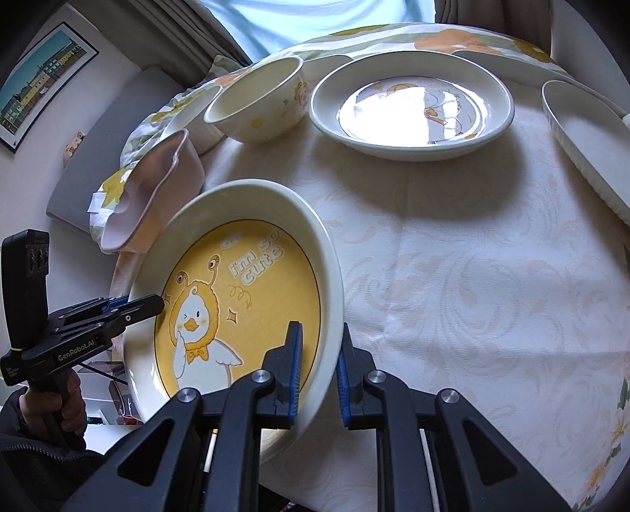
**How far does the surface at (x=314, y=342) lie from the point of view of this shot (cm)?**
12 cm

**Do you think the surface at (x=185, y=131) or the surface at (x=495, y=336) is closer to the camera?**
The surface at (x=495, y=336)

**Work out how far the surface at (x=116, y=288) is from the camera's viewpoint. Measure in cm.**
25 cm

